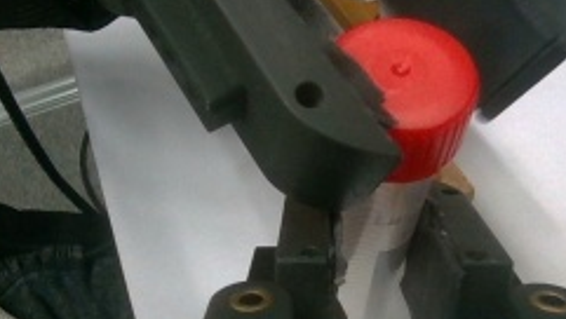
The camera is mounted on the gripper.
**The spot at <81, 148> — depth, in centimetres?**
119.4

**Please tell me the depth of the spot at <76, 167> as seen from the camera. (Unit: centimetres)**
116.0

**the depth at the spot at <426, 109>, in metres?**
0.068

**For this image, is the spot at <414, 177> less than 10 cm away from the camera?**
yep

